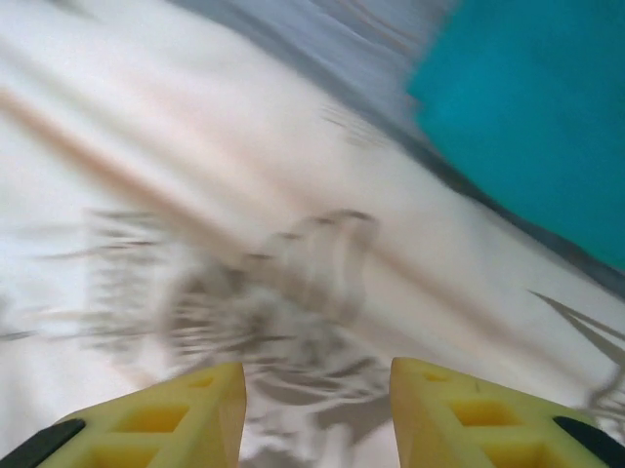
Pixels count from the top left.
In the depth comparison of pixel [530, 104] and pixel [349, 167], the closer one is pixel [530, 104].
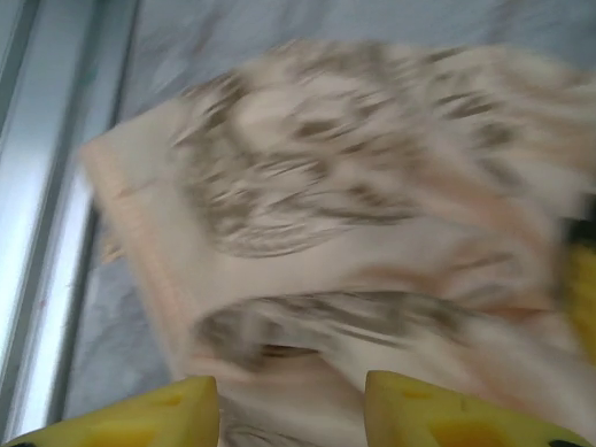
In the depth comparison of pixel [505, 116] and pixel [12, 203], the closer one is pixel [12, 203].
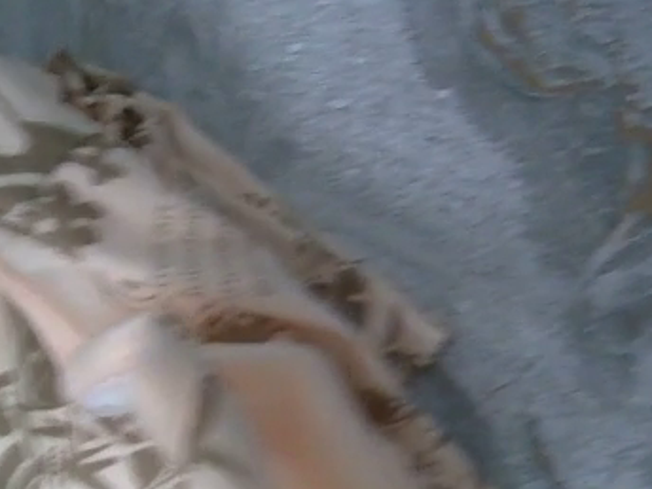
In the depth comparison of pixel [376, 292] and pixel [402, 410], the closer one is pixel [402, 410].
